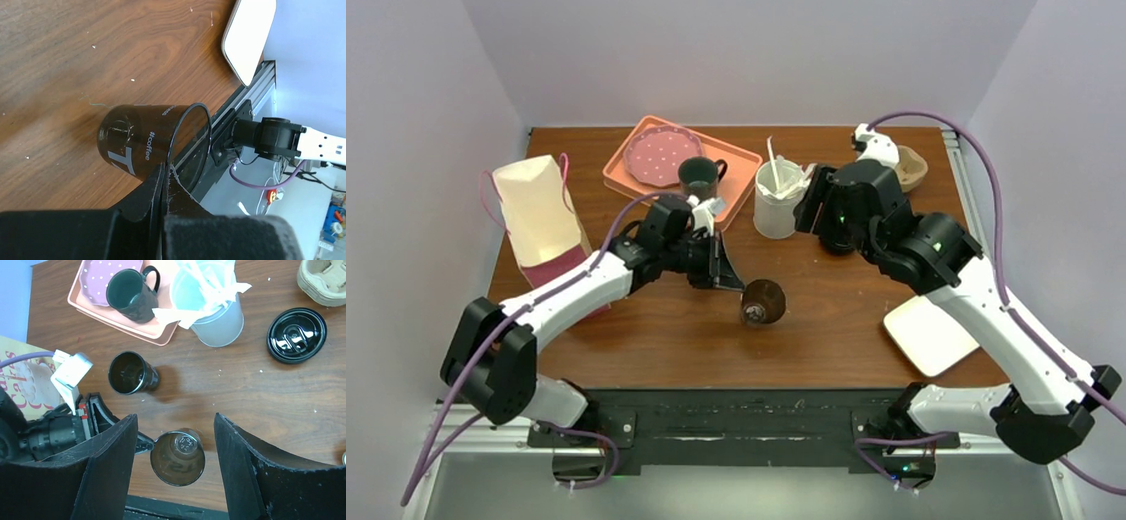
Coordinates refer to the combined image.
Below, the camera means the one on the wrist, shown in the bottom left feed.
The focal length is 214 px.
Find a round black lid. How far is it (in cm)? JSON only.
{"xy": [296, 335], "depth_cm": 36.4}
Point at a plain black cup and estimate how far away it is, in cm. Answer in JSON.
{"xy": [131, 372], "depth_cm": 49.2}
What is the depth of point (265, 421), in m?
0.417
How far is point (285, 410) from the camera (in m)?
0.406
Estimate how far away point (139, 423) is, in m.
0.520
